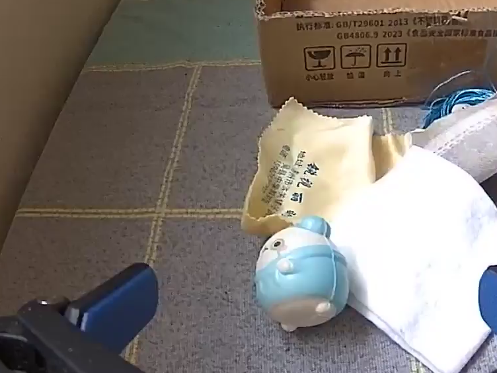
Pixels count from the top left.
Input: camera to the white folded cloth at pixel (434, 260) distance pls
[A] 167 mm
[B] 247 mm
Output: [B] 247 mm
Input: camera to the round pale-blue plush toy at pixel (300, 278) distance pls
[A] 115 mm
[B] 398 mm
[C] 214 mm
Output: [C] 214 mm
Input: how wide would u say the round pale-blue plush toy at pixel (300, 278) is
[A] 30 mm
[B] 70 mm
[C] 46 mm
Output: [C] 46 mm
